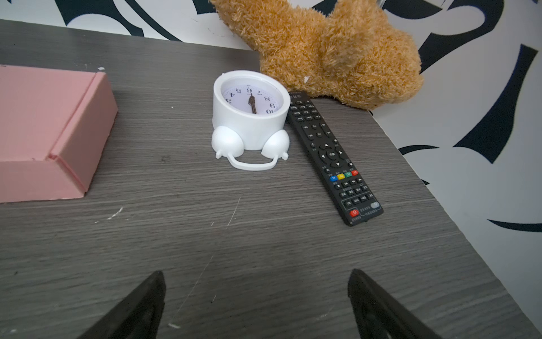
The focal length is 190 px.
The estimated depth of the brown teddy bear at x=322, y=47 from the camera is 231 mm.
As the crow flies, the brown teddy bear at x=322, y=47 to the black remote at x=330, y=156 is 126 mm.
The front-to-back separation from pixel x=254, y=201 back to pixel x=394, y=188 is 49 mm.
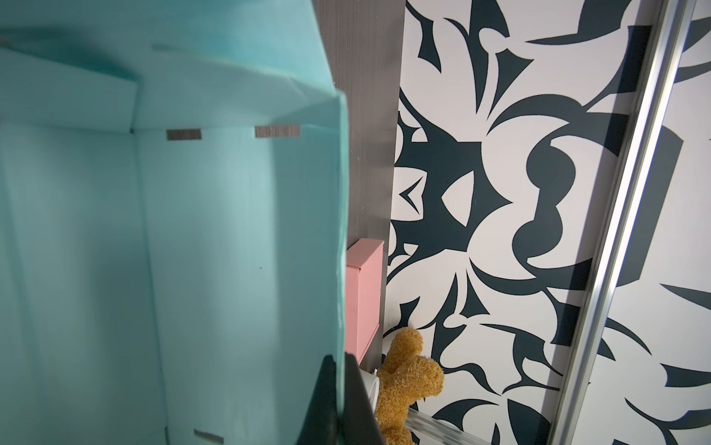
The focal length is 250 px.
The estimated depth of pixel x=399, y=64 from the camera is 513 mm.
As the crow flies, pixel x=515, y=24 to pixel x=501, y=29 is 23 mm.
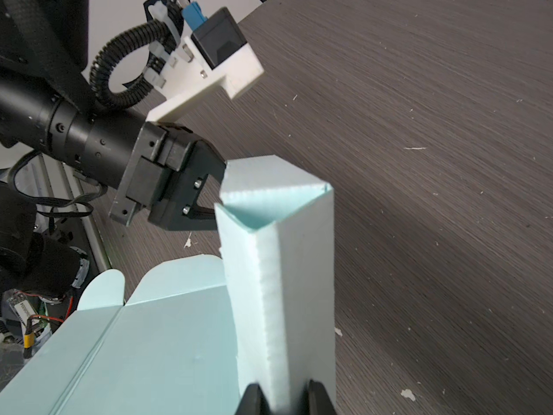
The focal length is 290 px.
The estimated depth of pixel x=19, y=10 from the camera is 148 mm.
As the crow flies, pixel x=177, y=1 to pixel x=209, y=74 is 47 mm.
